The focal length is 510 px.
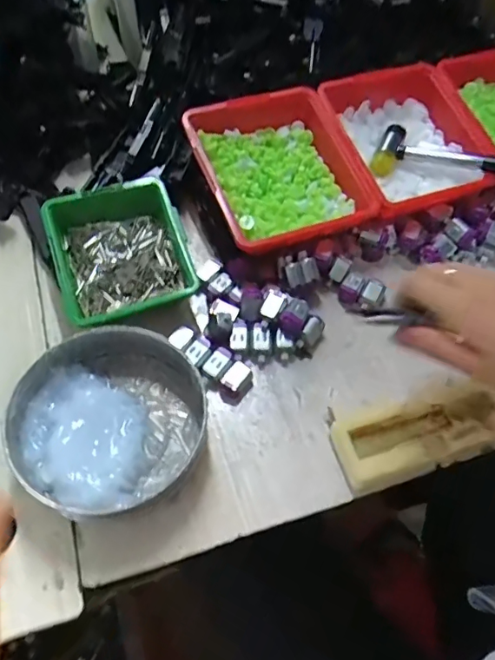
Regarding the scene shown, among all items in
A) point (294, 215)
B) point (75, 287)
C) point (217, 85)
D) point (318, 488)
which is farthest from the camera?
point (217, 85)

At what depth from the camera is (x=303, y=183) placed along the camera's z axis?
0.514 m

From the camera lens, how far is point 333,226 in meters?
0.474

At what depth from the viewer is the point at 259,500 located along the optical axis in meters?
0.377

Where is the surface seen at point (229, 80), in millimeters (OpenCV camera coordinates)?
(-20, -280, 573)

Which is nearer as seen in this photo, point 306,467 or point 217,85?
point 306,467

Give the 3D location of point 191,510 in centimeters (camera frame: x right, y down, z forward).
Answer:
(-4.1, 13.1, 37.2)

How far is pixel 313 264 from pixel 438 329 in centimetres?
15.0

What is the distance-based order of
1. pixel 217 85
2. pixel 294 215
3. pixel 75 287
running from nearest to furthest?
pixel 75 287 < pixel 294 215 < pixel 217 85

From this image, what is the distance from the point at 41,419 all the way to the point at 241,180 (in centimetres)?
27.9

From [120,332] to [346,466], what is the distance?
202mm

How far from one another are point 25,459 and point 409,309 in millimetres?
294

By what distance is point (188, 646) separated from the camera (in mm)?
641

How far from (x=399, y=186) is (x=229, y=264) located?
203 mm

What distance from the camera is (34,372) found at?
1.284 feet

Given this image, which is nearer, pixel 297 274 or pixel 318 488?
pixel 318 488

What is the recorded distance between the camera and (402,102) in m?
0.575

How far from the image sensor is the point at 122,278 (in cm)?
44.5

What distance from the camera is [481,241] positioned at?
1.667 feet

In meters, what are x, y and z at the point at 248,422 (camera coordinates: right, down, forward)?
(0.001, 0.073, 0.404)

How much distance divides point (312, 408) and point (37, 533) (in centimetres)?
22.4

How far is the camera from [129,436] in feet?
1.267

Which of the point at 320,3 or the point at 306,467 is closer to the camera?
the point at 306,467
